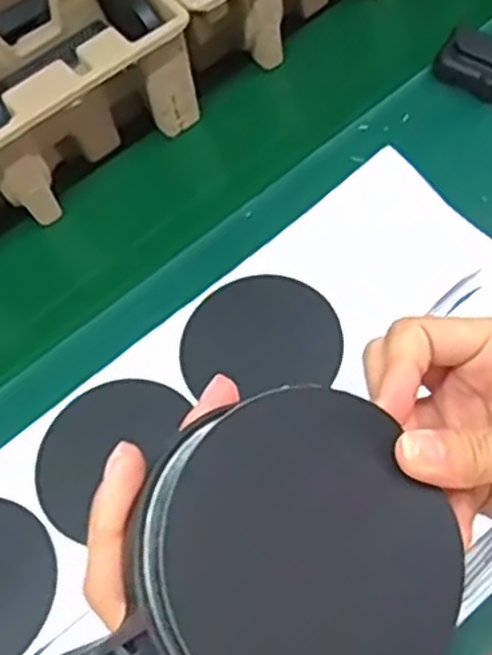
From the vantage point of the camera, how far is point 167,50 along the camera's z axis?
597 millimetres

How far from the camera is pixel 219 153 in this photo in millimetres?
725

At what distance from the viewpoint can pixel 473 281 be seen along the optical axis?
0.459 metres

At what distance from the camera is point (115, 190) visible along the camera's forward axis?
0.698 meters

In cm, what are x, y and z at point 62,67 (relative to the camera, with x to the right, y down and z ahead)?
(-12.5, -18.2, 57.3)

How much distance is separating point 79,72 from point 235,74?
17.7 cm

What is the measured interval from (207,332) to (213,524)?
10.16 inches

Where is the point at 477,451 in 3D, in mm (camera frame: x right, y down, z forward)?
(77, 40, 249)

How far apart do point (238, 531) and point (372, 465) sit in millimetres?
49

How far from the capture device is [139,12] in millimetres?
599

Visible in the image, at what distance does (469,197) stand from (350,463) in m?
0.401

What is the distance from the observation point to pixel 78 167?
2.234 ft

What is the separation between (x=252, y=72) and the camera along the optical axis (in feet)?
2.316

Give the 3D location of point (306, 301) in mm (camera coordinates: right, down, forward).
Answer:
(39, -16, 477)

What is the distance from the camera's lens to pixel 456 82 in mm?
622

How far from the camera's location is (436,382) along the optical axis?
0.292m
